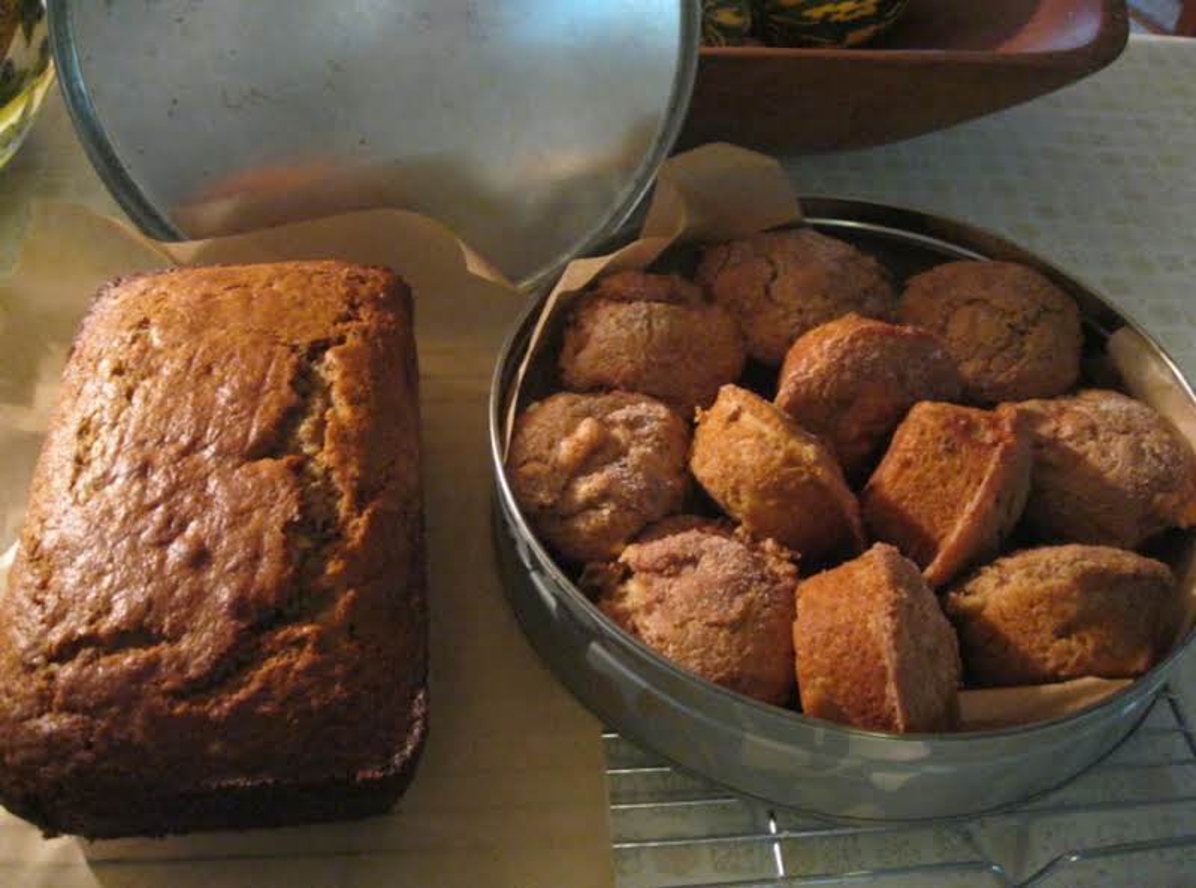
Between the spot at pixel (186, 752) and the spot at pixel (15, 432), the lens is nearest to the spot at pixel (186, 752).
The camera is separated from the baked goods in pan at (1062, 615) by 0.514 meters.
The photo places the spot at pixel (600, 233) at a depth of 0.647 meters.
The spot at pixel (985, 671) sits 0.524 meters from the camera.
The real-world distance between the baked goods in pan at (1062, 615) and the spot at pixel (600, 233) is approximately 0.246 meters.
